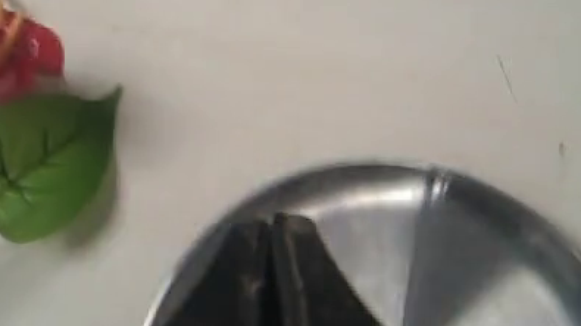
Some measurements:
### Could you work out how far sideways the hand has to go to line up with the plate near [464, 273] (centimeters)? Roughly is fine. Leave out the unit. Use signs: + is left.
-11

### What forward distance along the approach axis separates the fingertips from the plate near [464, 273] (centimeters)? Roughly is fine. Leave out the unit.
23

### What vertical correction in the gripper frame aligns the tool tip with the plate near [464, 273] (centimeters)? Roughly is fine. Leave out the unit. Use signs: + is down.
17

